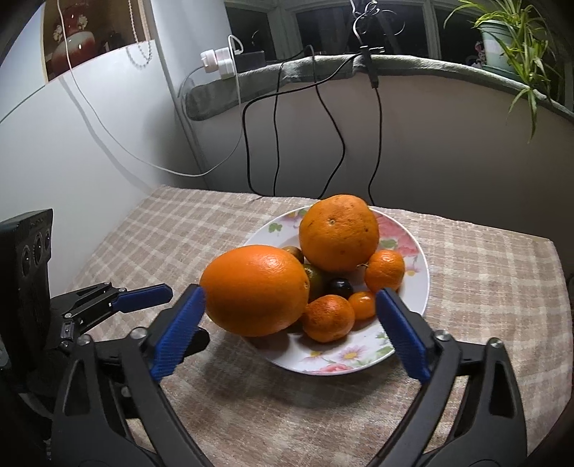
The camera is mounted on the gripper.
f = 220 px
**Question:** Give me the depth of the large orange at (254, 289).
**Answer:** Somewhere near 121 mm.

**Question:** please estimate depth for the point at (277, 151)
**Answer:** 445 mm or so.

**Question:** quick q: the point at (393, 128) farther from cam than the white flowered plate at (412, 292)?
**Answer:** Yep.

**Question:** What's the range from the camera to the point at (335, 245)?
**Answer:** Approximately 173 mm.

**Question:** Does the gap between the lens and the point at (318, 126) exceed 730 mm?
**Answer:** Nope.

